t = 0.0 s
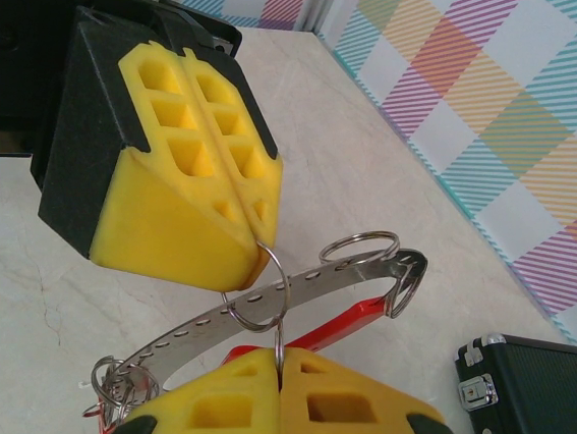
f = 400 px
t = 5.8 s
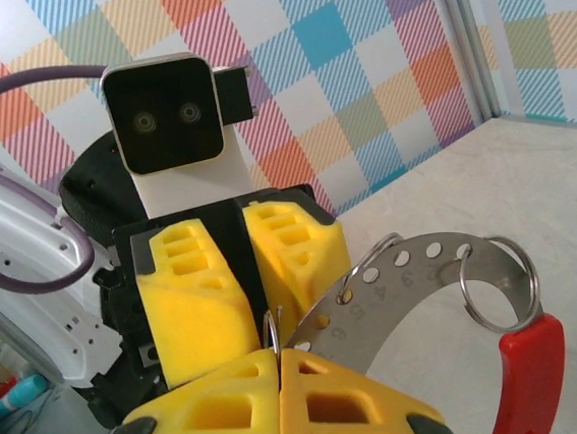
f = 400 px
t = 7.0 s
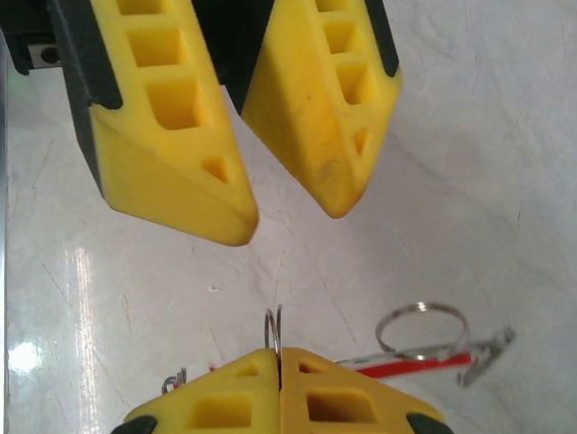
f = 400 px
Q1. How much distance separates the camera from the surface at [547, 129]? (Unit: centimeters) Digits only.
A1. 41.6

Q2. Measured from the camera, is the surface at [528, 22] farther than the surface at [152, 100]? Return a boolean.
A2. True

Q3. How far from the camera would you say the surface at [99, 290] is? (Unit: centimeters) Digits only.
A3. 31.7

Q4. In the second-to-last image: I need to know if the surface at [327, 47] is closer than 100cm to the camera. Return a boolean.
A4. True

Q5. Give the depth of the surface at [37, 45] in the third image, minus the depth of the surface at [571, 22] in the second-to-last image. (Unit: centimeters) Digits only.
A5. -48.6

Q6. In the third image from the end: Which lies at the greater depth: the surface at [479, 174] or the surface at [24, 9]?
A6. surface at [479, 174]

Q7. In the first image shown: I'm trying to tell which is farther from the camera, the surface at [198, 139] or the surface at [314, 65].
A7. surface at [314, 65]

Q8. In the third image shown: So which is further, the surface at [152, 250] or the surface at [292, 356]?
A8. surface at [152, 250]

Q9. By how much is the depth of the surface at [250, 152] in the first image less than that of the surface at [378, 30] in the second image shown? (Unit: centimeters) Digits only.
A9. 63.1

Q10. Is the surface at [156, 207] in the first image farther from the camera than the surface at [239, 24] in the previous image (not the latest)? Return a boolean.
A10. False

